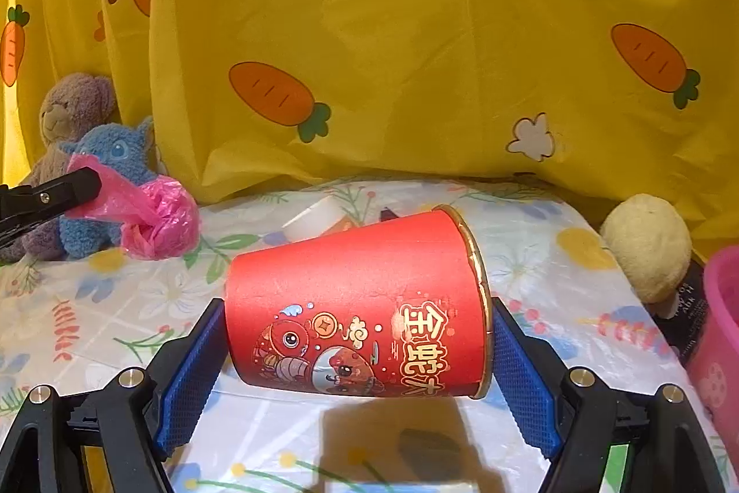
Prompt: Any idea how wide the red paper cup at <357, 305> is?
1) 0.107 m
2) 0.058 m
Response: 2

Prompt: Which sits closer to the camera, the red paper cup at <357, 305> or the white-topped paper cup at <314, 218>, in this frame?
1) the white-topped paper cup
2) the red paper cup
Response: 2

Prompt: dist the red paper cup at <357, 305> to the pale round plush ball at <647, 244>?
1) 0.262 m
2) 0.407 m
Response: 2

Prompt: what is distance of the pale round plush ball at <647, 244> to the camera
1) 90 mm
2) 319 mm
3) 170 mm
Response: 2

